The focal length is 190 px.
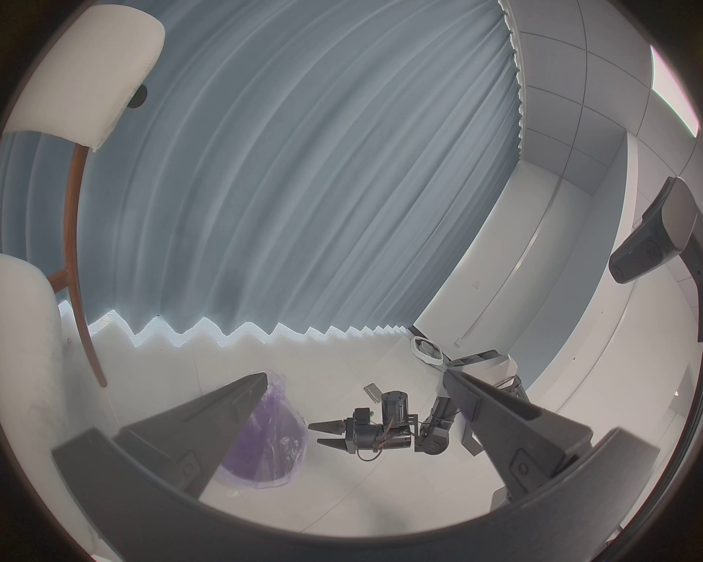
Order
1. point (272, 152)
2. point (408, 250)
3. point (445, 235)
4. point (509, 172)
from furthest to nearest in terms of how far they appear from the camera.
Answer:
point (509, 172)
point (445, 235)
point (408, 250)
point (272, 152)

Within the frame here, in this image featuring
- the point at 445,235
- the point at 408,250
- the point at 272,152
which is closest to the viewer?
the point at 272,152

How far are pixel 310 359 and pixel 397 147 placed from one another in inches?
43.73

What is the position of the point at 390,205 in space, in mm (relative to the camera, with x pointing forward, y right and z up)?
(907, 193, 384)

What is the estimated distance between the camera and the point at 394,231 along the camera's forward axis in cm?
105.3

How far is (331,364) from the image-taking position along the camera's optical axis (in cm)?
101.4

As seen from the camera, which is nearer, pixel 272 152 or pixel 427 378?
pixel 272 152

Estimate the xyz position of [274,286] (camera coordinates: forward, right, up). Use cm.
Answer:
(81.9, -35.1, -2.2)

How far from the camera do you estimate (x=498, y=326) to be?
5.751 ft

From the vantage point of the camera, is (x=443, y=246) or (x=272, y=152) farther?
(x=443, y=246)

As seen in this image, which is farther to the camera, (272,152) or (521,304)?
(521,304)

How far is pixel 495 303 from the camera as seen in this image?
5.968ft

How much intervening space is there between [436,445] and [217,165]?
0.820 metres

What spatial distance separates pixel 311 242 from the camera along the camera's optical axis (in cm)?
77.6

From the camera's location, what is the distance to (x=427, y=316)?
223.0 centimetres

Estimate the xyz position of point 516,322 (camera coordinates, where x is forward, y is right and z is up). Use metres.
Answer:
(1.647, 1.781, -0.451)

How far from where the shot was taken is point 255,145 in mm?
452

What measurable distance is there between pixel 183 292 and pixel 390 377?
1266mm

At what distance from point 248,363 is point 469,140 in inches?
70.16

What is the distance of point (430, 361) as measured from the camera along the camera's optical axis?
5.694ft

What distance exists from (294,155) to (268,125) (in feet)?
0.430

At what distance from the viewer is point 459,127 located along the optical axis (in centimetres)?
83.1

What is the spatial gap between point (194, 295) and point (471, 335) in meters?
2.412
